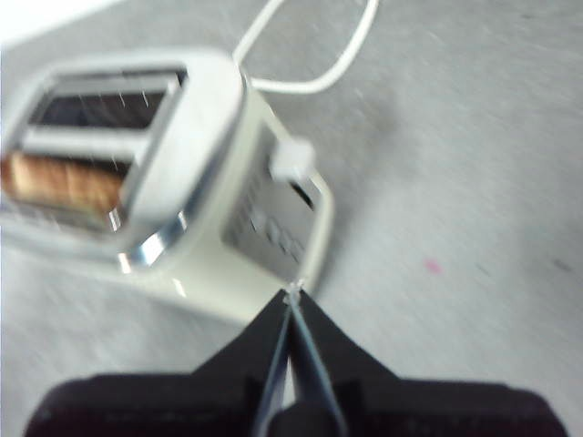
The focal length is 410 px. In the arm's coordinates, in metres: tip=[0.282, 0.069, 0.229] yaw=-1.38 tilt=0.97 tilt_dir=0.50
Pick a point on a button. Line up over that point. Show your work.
Button: pixel (291, 159)
Spot straight below the gripper: (415, 387)
Gap right in the image ≈ -0.034 m
Gap up in the image ≈ 0.115 m
Image right, in the arm's axes = (cos(yaw), sin(yaw)) = (cos(-1.38), sin(-1.38)) = (0.190, -0.982)
Image up, in the arm's axes = (-sin(yaw), cos(yaw)) = (0.982, 0.190)
Move = gap right × image right + gap up × image up = -0.034 × (0.190, -0.982) + 0.115 × (0.982, 0.190) = (0.106, 0.055) m
New position = tip + move = (0.282, 0.069) + (0.106, 0.055) = (0.388, 0.124) m
Length of the move = √(0.106² + 0.055²) = 0.119 m
Lined up before moving (within 0.02 m)? 0.119 ≥ 0.02, so no
